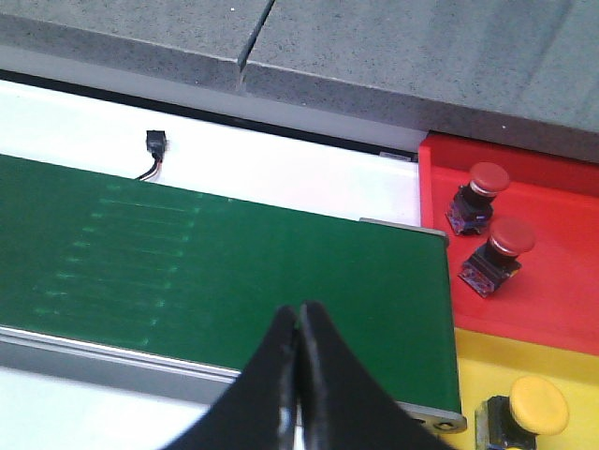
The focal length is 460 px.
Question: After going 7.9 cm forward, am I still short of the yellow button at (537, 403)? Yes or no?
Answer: yes

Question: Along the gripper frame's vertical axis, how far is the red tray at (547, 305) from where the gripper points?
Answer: down 16.2 cm

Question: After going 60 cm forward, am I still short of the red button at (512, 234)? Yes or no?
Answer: no

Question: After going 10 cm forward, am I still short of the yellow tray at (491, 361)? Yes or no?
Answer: yes

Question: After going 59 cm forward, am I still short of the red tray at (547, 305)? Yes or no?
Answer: no

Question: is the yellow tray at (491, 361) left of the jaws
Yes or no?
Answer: no

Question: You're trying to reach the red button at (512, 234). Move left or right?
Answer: right

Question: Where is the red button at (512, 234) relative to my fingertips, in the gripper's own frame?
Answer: right 17.7 cm, down 8.3 cm, forward 26.4 cm

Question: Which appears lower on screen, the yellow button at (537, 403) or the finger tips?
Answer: the yellow button at (537, 403)

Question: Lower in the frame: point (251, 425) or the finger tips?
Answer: point (251, 425)

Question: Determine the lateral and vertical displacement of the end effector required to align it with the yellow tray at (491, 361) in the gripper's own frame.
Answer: right 16.0 cm, down 18.2 cm

